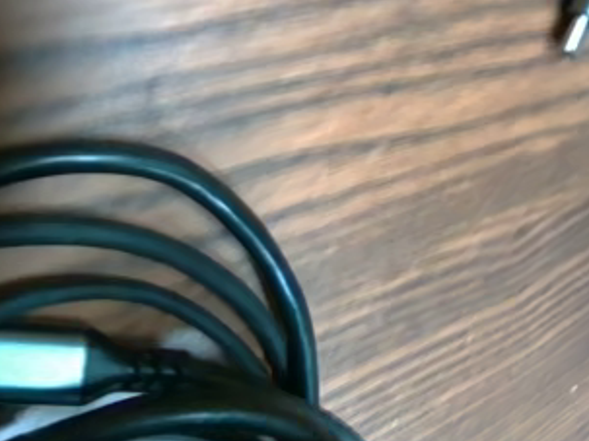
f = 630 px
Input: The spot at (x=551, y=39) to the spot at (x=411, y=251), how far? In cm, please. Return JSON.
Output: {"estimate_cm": 5.4}
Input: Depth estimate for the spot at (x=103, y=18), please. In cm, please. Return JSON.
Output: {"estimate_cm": 8.6}
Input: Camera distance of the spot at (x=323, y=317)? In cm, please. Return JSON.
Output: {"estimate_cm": 12.4}
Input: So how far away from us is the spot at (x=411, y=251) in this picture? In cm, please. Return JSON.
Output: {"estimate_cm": 13.1}
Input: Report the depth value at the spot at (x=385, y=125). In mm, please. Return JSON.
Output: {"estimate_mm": 117}
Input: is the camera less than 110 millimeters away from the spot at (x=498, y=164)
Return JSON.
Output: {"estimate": false}
